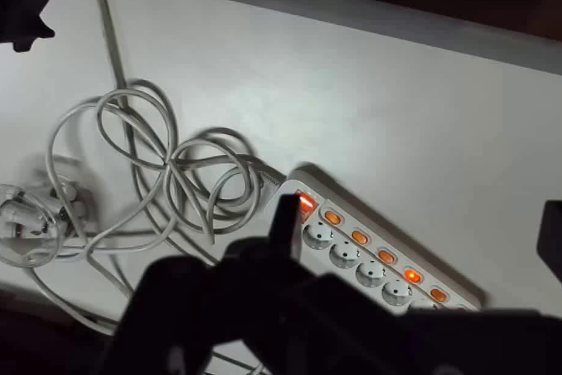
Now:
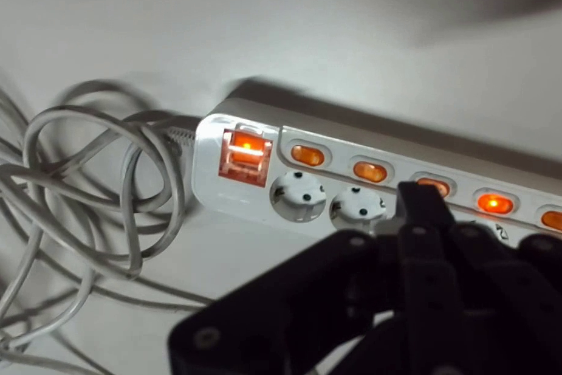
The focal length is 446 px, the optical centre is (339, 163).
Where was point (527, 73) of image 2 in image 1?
[450, 219]
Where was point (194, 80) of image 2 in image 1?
[286, 152]
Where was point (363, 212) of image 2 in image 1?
[344, 254]
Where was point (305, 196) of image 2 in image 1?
[318, 235]
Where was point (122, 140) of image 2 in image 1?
[230, 165]
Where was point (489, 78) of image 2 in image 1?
[432, 214]
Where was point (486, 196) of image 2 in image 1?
[409, 270]
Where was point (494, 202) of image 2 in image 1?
[412, 275]
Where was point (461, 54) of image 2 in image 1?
[424, 198]
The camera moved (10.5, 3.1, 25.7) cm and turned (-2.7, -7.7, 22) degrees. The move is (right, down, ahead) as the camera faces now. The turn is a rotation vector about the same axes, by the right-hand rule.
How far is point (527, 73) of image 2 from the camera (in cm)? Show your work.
In image 1: (450, 219)
Lens distortion: small
Without the rotation = (450, 219) rotated by (2.7, 7.7, -22) degrees = (524, 141)
Shift in y = 141 - 73 = 68 px
Pixels from centre = 141 - 163 = -22 px
Depth = (focal length * move down - pixels from centre * move ahead) / shift = (446 * 3.1 - (-22) * 25.7) / 68 = (1382.6 - (-565.4)) / 68 = 1948 / 68 = 28.6 cm
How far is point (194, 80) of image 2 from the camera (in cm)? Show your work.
In image 1: (286, 152)
Lens distortion: small
Without the rotation = (286, 152) rotated by (2.7, 7.7, -22) degrees = (340, 141)
Shift in x = 340 - 194 = 146 px
Pixels from centre = 340 - 339 = 1 px
Depth = (focal length * move right - pixels from centre * move ahead) / shift = (446 * 10.5 - 1 * 25.7) / 146 = (4683 - 25.7) / 146 = 4657.3 / 146 = 31.9 cm
